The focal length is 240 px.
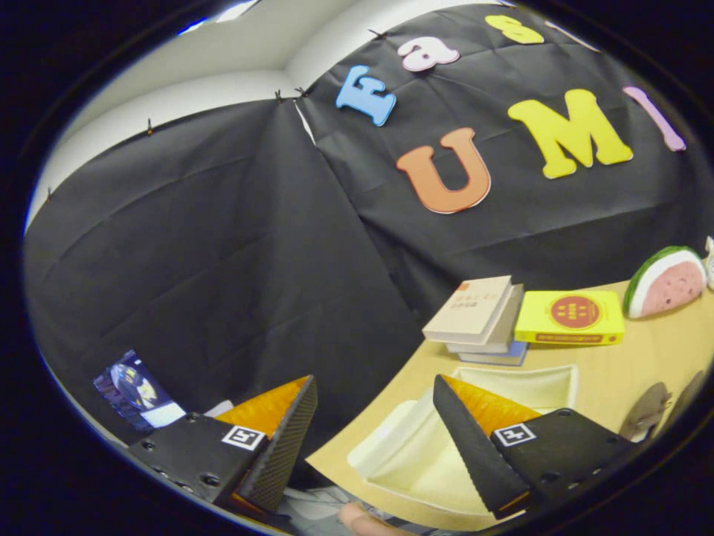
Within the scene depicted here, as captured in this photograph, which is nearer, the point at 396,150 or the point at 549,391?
the point at 549,391

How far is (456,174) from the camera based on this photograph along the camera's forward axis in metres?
0.729

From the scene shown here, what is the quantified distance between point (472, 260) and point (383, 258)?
0.396 meters

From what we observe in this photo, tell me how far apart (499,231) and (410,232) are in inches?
13.58

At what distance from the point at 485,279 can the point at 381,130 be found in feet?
2.567

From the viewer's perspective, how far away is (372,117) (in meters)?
0.834

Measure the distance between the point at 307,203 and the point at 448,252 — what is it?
59.7cm

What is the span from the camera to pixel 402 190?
89.3 centimetres

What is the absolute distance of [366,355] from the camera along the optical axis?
3.021ft

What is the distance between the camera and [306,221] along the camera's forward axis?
0.914 metres

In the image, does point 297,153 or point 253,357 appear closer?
point 253,357

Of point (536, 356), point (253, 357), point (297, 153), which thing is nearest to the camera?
point (536, 356)

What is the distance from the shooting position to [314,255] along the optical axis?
905 mm

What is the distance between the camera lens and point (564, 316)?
37.4 centimetres

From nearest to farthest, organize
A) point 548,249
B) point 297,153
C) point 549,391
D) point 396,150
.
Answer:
1. point 549,391
2. point 548,249
3. point 396,150
4. point 297,153

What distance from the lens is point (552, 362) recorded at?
1.088 ft

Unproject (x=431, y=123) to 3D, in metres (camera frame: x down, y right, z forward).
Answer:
(-0.612, 0.257, 0.696)

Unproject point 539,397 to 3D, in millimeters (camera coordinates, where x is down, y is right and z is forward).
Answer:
(225, 266, 223)

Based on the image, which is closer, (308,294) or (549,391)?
(549,391)

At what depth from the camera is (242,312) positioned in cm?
75.2

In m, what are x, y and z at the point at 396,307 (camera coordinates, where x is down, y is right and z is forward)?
(0.198, 0.167, 1.016)

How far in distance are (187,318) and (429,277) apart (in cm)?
94.7

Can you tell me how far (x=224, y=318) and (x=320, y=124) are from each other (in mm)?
1089
